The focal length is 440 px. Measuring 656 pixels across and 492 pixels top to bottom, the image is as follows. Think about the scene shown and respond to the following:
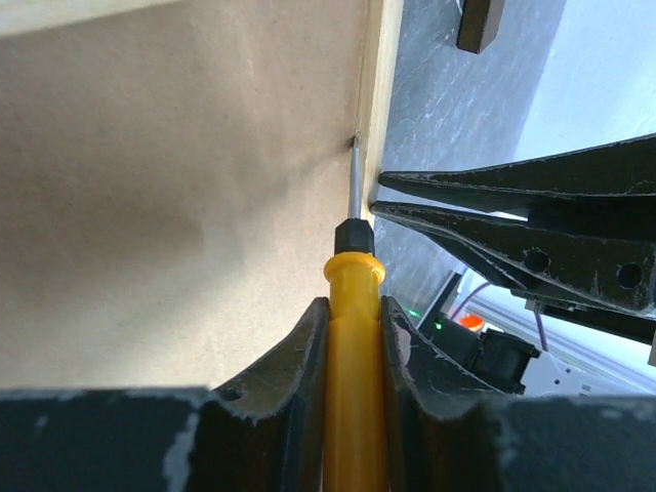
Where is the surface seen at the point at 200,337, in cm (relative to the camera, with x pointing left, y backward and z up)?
(4.2, -15.0, -3.1)

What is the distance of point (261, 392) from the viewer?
0.238ft

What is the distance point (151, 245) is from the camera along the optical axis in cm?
11.5

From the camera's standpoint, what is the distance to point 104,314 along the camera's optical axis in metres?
0.11

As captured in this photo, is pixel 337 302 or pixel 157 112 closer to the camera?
pixel 157 112

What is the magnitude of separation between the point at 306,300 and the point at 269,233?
0.201 feet

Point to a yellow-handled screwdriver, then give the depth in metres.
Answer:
(355, 308), 0.124 metres

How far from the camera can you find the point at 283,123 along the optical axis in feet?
0.47

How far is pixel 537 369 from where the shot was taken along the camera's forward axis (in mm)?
493

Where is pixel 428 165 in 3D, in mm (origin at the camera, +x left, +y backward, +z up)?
(-73, -313, 57)

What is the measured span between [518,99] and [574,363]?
524mm

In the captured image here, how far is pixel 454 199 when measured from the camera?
0.20m

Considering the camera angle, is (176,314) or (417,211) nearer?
(176,314)

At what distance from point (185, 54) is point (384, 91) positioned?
10.0 cm

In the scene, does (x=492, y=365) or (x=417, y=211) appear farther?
(x=492, y=365)

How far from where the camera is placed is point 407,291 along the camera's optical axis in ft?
1.40

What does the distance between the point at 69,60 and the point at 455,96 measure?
0.26 m

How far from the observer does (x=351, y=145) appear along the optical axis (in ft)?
0.61
